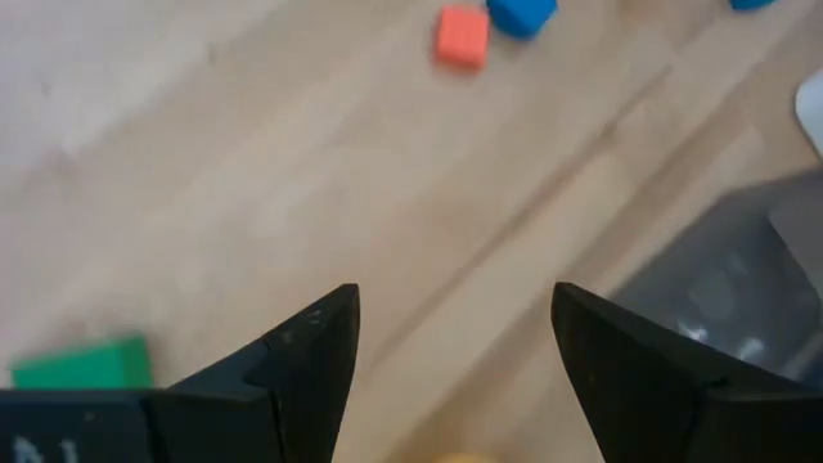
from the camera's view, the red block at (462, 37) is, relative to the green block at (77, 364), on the right.
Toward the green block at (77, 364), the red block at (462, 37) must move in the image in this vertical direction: down.
